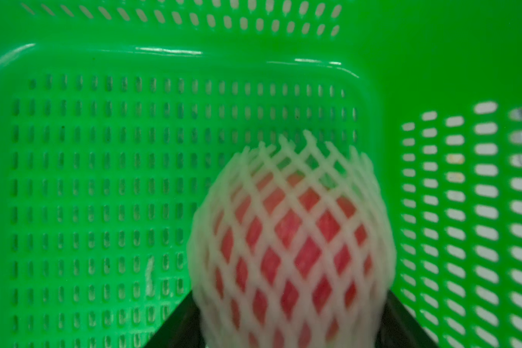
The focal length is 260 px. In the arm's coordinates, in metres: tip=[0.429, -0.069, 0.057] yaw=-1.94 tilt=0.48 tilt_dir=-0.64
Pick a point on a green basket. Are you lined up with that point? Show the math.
Green basket: pixel (140, 39)
Where the gripper would land: (281, 250)
Error right in the image ≈ -0.068 m
Error up in the image ≈ 0.098 m
Image right, in the arm's axes = (cos(yaw), sin(yaw)) = (cos(-1.94), sin(-1.94)) = (-0.361, -0.933)
Image up, in the arm's axes = (-sin(yaw), cos(yaw)) = (0.933, -0.361)
Move = error right × image right + error up × image up = -0.068 × (-0.361, -0.933) + 0.098 × (0.933, -0.361) = (0.116, 0.028) m
New position = tip + move = (0.429, -0.069) + (0.116, 0.028) = (0.545, -0.041) m
Length of the move = √(0.116² + 0.028²) = 0.119 m
Lined up (within 0.02 m)? 0.119 ≥ 0.02, so no
